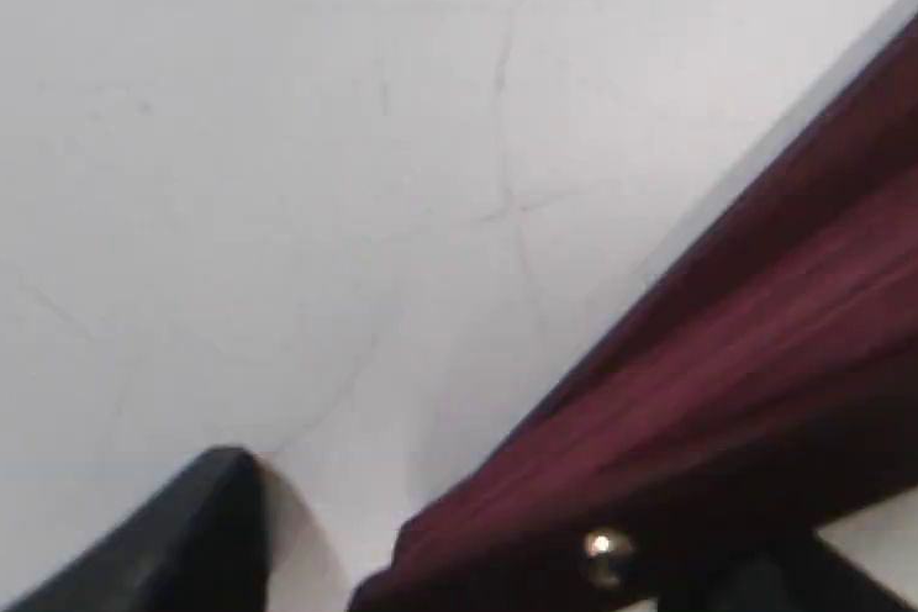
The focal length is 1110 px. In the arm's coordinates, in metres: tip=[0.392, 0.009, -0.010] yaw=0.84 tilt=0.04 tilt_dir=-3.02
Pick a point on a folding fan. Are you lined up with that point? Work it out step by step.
Folding fan: at (834, 286)
Going straight down, the gripper lands at: (458, 531)
Gap right in the image ≈ 0.030 m
Gap up in the image ≈ 0.036 m
Image right, in the arm's axes = (cos(yaw), sin(yaw)) = (cos(0.84), sin(0.84)) = (0.667, 0.745)
Image up, in the arm's axes = (-sin(yaw), cos(yaw)) = (-0.745, 0.667)
Move = gap right × image right + gap up × image up = 0.030 × (0.667, 0.745) + 0.036 × (-0.745, 0.667) = (-0.007, 0.046) m
Goal = tip + move = (0.392, 0.009) + (-0.007, 0.046) = (0.385, 0.055) m
Length of the move = √((-0.007)² + 0.046²) = 0.047 m
Lined up (within 0.02 m)? 0.047 ≥ 0.02, so no
